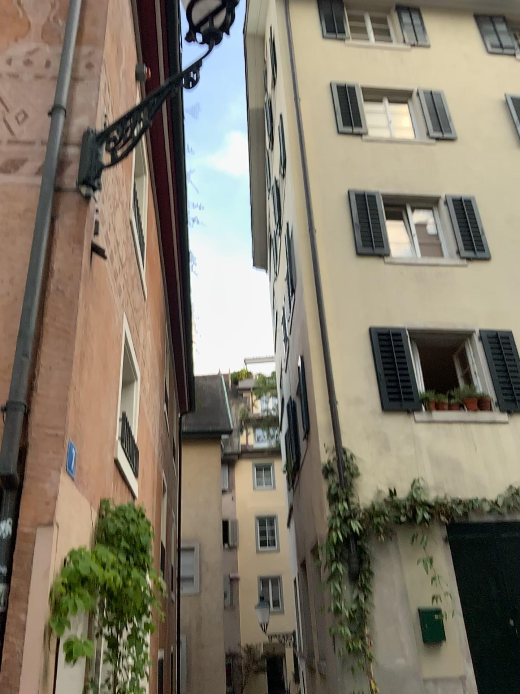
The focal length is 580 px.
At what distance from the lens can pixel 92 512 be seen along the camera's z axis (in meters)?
3.54

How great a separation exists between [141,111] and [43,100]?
0.82 meters

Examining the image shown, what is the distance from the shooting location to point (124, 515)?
3.81 metres

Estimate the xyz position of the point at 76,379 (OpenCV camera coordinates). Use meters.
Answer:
(-0.95, 0.18, 2.99)

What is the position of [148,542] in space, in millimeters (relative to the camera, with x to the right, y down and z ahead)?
(-768, 1348, 3986)

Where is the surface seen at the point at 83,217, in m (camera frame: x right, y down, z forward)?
(-1.02, -0.73, 3.34)

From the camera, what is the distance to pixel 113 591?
326cm

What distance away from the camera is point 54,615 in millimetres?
2744

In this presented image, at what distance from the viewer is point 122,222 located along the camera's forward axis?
4.14 m

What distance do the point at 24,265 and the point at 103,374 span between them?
3.49ft

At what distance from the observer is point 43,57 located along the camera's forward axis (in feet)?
12.5

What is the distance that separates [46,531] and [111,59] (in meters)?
3.07

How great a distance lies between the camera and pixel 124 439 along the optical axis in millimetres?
4070

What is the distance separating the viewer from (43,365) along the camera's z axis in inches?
109

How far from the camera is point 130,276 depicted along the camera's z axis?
4320 mm
